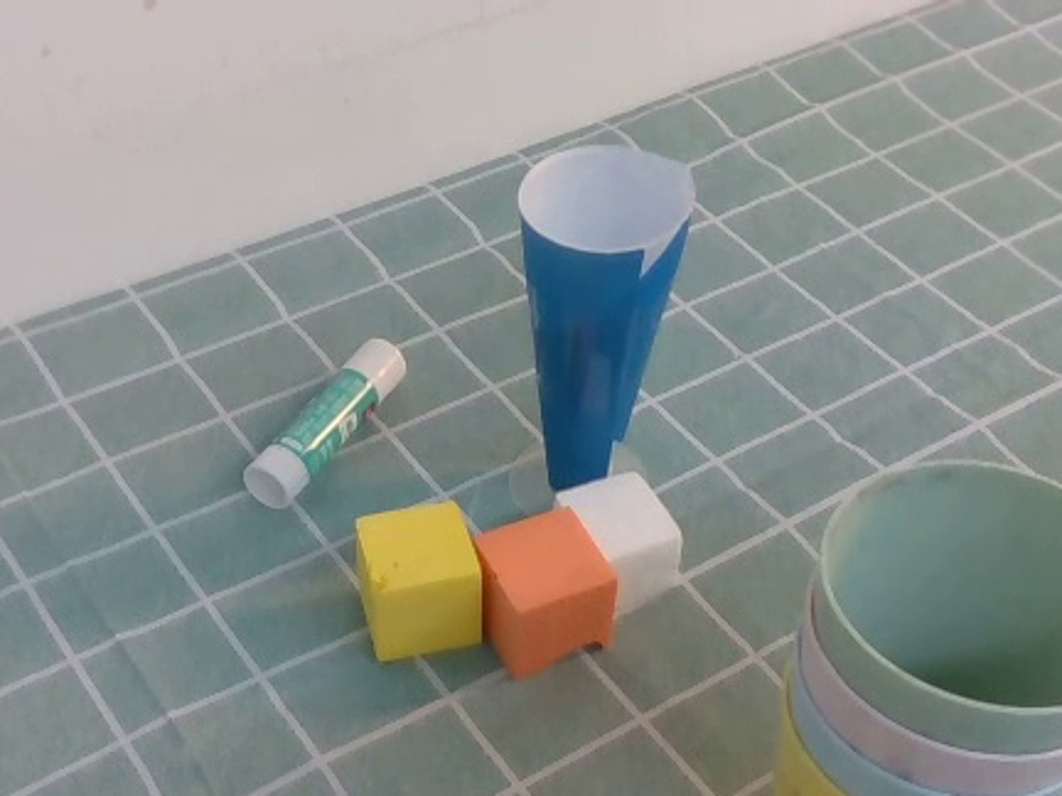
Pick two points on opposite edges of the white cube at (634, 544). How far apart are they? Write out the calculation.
Physical size ≈ 4.3 cm
Endpoints: (598, 481), (660, 590)
Apparent size = √((660 - 598)² + (590 - 481)²) = 125 px
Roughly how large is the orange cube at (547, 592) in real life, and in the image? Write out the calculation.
Physical size ≈ 4.6 cm
Endpoints: (519, 522), (571, 652)
Apparent size = √((571 - 519)² + (652 - 522)²) = 140 px
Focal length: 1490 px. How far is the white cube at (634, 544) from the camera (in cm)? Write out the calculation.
Distance from the camera = focal length · physical size / apparent size = 1490 · 4.3 / 125 = 51.3 cm
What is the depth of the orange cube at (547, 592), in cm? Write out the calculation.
Distance from the camera = focal length · physical size / apparent size = 1490 · 4.6 / 140 = 49.0 cm
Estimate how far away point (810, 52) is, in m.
0.763
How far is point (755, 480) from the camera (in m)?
0.557
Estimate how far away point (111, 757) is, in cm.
46.2
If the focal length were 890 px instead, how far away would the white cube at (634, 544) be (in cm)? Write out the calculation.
Distance from the camera = focal length · physical size / apparent size = 890 · 4.3 / 125 = 30.6 cm
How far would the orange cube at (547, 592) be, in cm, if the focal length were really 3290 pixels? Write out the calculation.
Distance from the camera = focal length · physical size / apparent size = 3290 · 4.6 / 140 = 108.1 cm
